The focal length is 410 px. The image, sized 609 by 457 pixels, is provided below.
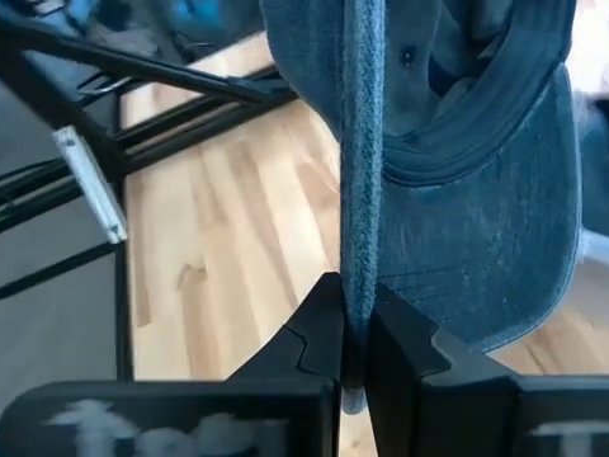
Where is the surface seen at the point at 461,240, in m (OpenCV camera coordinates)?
(0.056, 0.004, 0.146)

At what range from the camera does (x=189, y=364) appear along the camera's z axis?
16.60 inches

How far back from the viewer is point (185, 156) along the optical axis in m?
0.580

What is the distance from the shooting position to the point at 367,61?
3.00 inches

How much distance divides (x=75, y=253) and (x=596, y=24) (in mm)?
716

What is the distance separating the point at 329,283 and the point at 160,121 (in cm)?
57.0

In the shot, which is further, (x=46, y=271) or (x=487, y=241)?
(x=46, y=271)

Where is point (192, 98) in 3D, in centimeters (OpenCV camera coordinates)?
(-17.2, -19.9, 63.9)

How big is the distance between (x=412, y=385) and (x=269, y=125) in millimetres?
530

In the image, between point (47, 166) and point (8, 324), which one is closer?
point (8, 324)

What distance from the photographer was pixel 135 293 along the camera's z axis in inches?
19.15

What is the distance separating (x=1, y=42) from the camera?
16.55 inches

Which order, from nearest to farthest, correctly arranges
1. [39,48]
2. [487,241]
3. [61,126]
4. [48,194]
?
[487,241] < [39,48] < [61,126] < [48,194]

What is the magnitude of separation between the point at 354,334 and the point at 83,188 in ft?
1.739

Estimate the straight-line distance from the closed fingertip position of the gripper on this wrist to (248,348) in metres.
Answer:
0.326

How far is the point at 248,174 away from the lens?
0.529 metres

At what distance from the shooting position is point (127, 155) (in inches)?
22.87

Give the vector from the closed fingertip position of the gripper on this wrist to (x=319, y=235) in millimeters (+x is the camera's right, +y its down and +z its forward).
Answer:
(2, -11, 344)

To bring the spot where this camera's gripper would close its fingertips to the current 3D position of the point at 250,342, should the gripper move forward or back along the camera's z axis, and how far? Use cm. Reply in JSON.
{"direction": "forward", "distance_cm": 30.5}

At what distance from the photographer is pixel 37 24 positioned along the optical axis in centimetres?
42.8

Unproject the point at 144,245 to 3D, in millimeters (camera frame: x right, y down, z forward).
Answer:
(-199, 21, 520)

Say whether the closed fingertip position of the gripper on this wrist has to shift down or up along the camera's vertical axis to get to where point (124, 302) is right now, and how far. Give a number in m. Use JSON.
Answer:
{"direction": "down", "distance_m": 0.067}

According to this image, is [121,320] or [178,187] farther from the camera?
[178,187]

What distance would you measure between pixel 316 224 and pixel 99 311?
27.4 centimetres

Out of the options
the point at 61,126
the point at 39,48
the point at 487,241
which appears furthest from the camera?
the point at 61,126

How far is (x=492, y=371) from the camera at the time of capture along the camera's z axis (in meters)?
0.060

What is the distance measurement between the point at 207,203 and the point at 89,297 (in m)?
0.180
